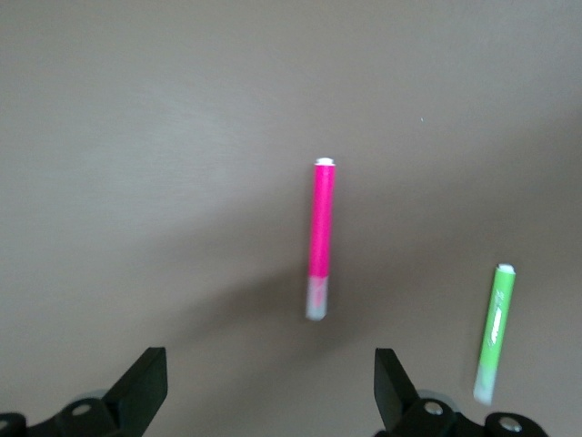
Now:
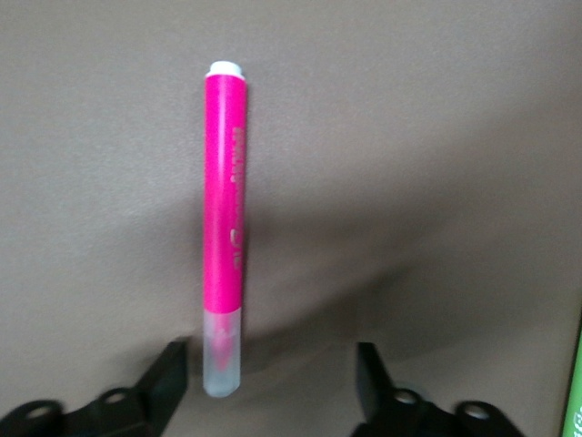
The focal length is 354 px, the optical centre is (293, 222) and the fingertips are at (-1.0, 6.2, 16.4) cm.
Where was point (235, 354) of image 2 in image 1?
[324, 300]
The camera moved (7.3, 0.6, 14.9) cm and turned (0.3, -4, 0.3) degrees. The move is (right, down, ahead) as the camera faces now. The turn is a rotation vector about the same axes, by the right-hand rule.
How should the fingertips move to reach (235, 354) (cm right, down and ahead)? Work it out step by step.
Match in image 1: (324, 300)
Lens distortion: small
With the camera's turn undone = (324, 300) rotated by (-0.3, 4, -0.3) degrees = (350, 302)
Disparity in x = 350 - 235 = 115 px
Pixels from centre = 350 - 293 = 57 px
Depth = (focal length * move right - pixels from centre * move ahead) / disparity = (354 * 7.3 - 57 * 14.9) / 115 = (2584.2 - 849.3) / 115 = 1734.9 / 115 = 15.1 cm
Right of the camera = (x - centre x) * depth / focal length = (235 - 293) * 15.1 / 354 = -2.5 cm
Down from the camera = (y - centre y) * depth / focal length = (354 - 222) * 15.1 / 354 = 5.6 cm
From the fingertips = (right, down, depth) - fingertips = (-2.5, 5.6, 15.1) - (-1.0, 6.2, 16.4) = (-1.5, -0.6, -1.3) cm
Between the fingers? yes
